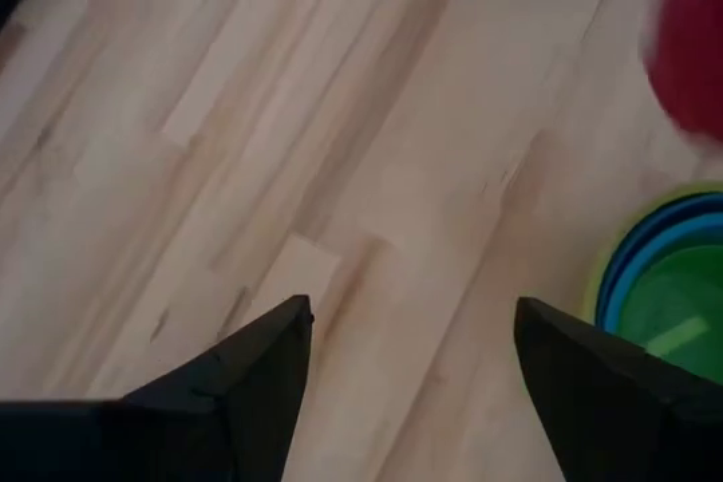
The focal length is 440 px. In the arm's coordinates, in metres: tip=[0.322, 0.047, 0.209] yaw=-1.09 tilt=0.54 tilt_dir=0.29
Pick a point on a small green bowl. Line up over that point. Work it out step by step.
Small green bowl: pixel (702, 315)
Where the gripper would land: (366, 324)
Offset right in the image ~ 0.211 m
Offset up in the image ~ 0.005 m
Image right, in the arm's axes = (cos(yaw), sin(yaw)) = (cos(-1.09), sin(-1.09)) = (0.462, -0.887)
Image up, in the arm's axes = (-sin(yaw), cos(yaw)) = (0.887, 0.462)
Move = offset right * image right + offset up * image up = 0.211 * (0.462, -0.887) + 0.005 * (0.887, 0.462) = (0.102, -0.185) m
New position = tip + move = (0.322, 0.047) + (0.102, -0.185) = (0.424, -0.138) m
Distance to move = sqrt(0.102**2 + (-0.185)**2) = 0.211 m
Lined up before the move (within 0.02 m)? 0.211 >= 0.02, so no
